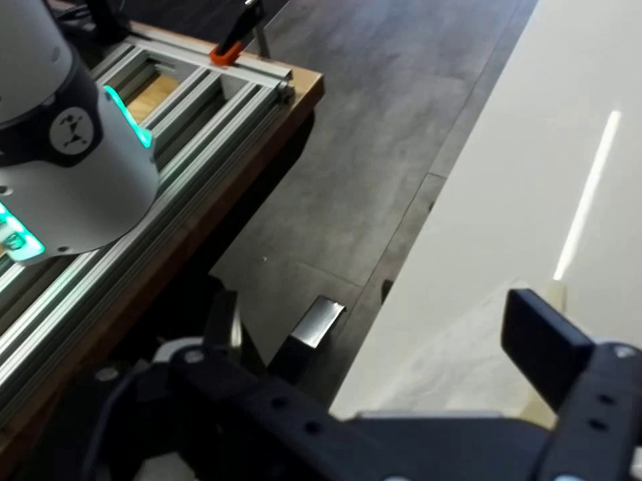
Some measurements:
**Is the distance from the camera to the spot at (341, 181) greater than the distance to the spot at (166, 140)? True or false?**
True.

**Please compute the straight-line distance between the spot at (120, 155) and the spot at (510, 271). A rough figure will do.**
318 millimetres.

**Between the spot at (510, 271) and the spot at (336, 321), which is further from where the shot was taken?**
The spot at (336, 321).

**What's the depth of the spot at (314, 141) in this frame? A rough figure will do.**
1431 millimetres.

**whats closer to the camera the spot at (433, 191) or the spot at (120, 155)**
The spot at (120, 155).

